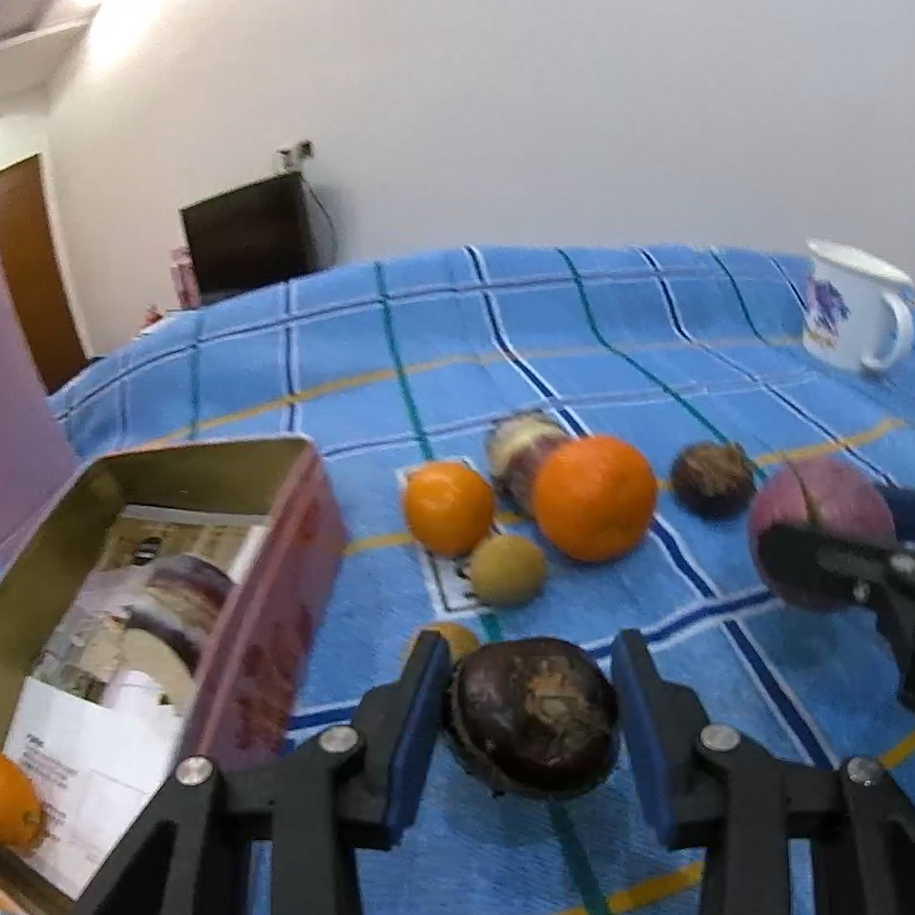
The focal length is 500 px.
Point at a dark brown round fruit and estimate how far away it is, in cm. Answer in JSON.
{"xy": [534, 714], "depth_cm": 9.9}
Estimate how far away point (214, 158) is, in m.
1.364
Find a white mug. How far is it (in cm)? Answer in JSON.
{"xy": [855, 305], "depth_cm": 31.0}
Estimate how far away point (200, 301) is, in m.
1.712
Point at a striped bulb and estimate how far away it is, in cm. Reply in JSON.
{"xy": [521, 443], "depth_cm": 20.4}
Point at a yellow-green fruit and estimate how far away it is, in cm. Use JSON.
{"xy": [508, 569], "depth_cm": 17.0}
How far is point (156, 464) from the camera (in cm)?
19.0
